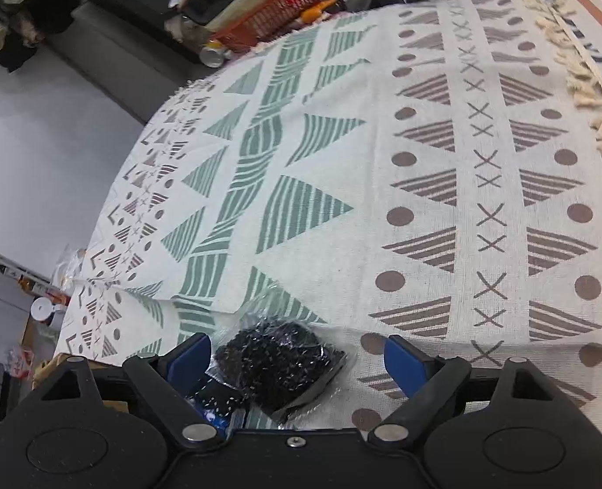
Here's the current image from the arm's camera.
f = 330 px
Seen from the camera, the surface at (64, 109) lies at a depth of 112.3 cm.
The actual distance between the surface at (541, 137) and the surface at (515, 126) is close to 2.2 cm.
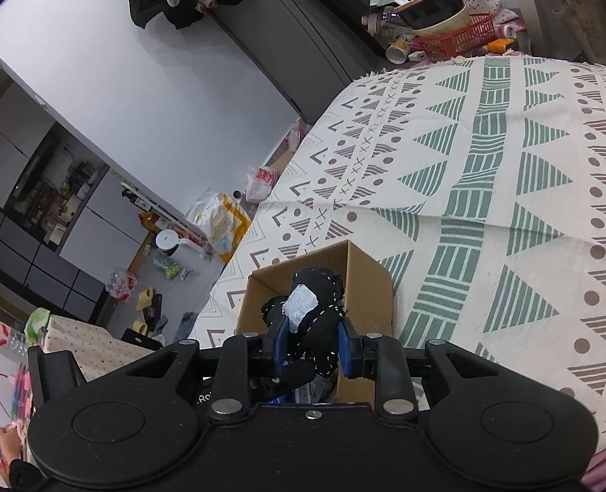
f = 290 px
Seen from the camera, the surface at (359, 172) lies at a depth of 47.7 cm.
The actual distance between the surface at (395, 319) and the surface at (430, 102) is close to 38.6 cm.
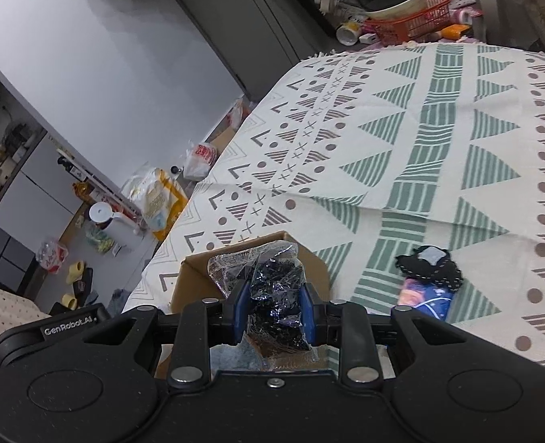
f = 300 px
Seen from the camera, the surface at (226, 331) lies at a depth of 9.3 cm.
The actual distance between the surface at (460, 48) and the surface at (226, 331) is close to 60.7 cm.
